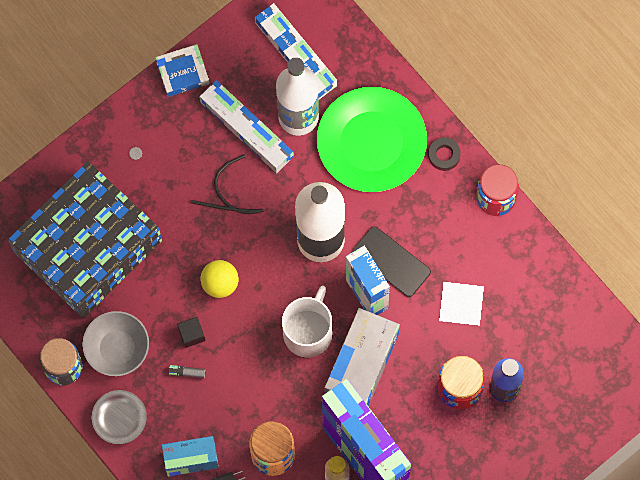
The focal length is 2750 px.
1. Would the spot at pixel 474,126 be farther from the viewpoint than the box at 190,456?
Yes
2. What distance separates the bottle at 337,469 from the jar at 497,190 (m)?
0.60 meters
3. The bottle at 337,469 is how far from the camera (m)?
4.87 meters
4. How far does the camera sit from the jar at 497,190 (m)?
5.03 meters
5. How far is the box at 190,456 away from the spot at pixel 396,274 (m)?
0.52 meters
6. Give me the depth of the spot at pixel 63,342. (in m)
4.97 meters
